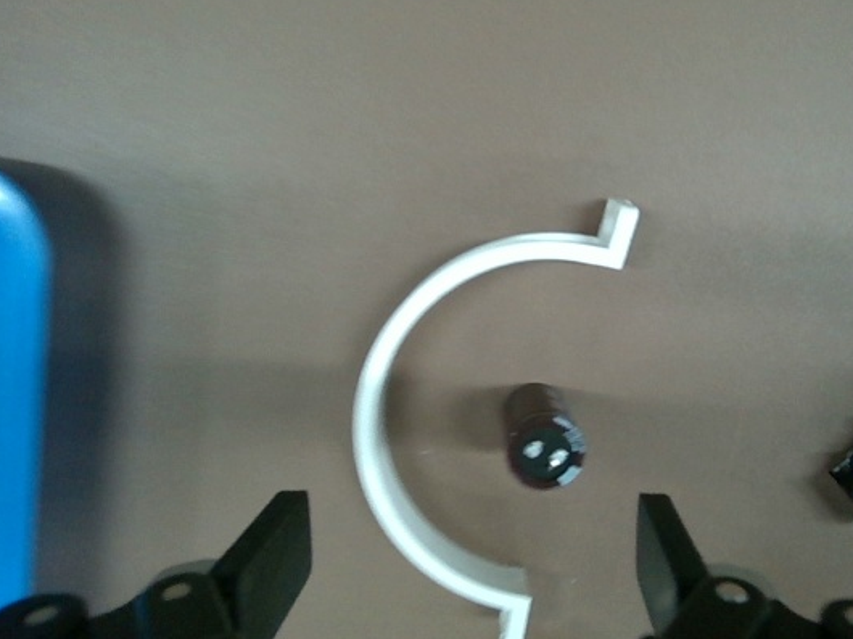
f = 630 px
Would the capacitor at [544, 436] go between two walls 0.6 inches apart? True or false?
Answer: False
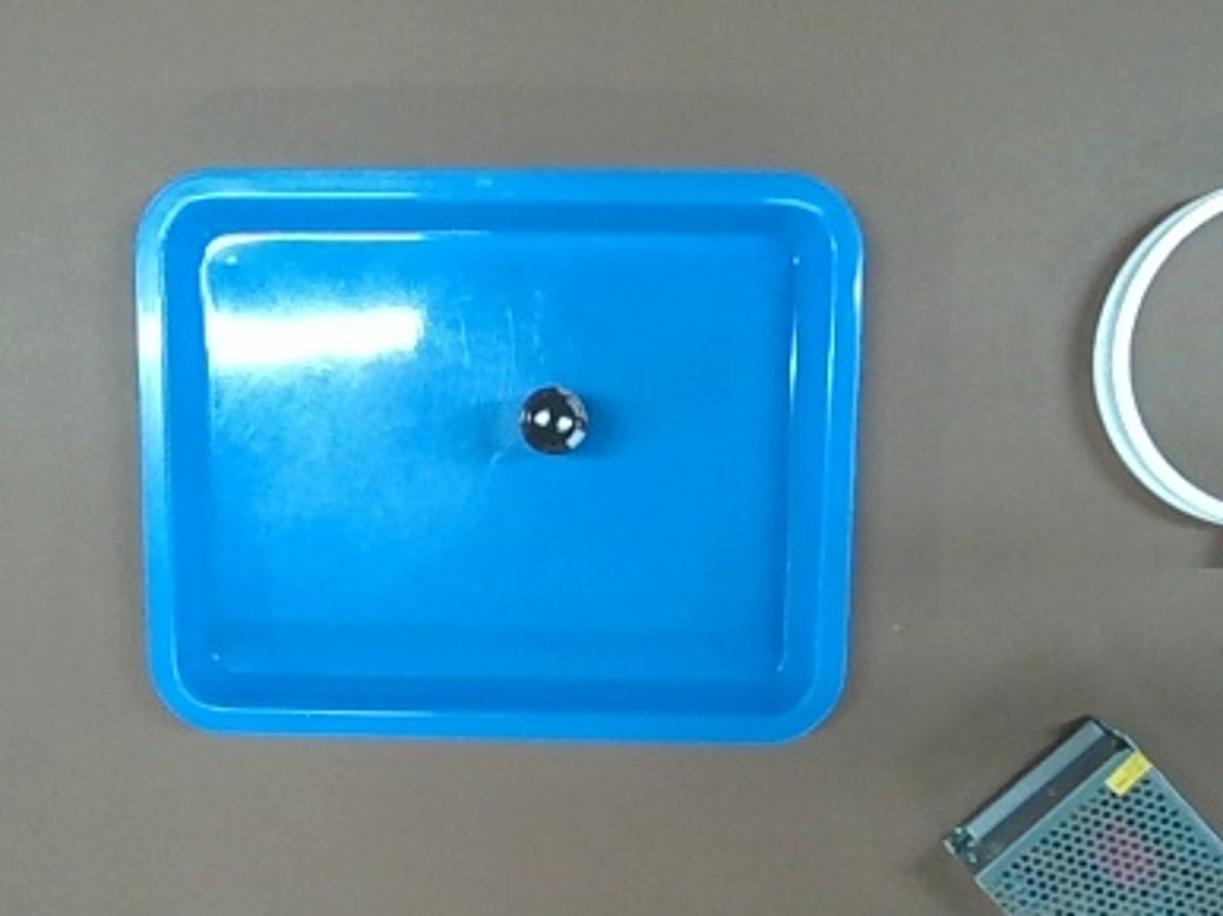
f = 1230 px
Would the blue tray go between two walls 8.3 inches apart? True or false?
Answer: False
